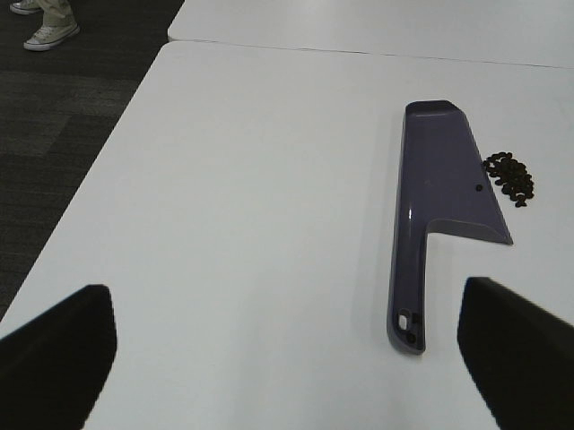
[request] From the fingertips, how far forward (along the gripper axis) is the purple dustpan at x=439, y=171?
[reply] 39.3 centimetres
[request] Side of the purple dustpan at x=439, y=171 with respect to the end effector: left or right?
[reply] right
